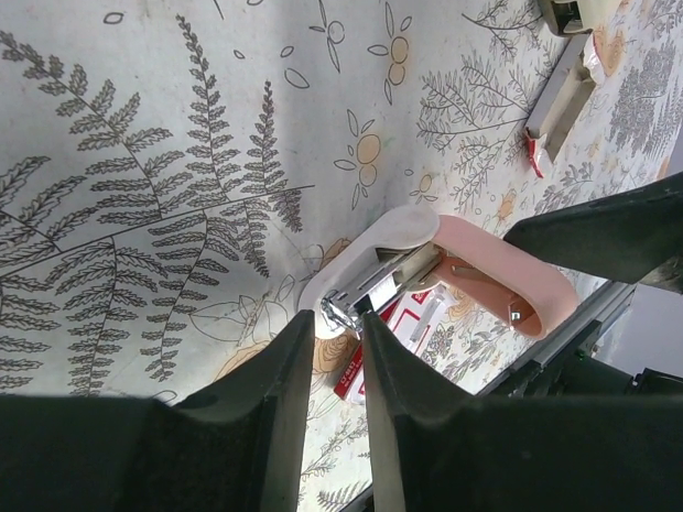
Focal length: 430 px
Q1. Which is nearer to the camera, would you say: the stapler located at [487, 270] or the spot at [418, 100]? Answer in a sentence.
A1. That would be the stapler located at [487, 270].

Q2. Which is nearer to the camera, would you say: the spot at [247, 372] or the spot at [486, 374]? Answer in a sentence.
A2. That would be the spot at [247, 372].

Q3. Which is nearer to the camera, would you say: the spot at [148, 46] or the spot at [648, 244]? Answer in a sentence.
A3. That would be the spot at [148, 46].

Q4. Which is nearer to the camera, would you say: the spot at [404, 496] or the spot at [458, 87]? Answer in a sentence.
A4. That would be the spot at [404, 496].

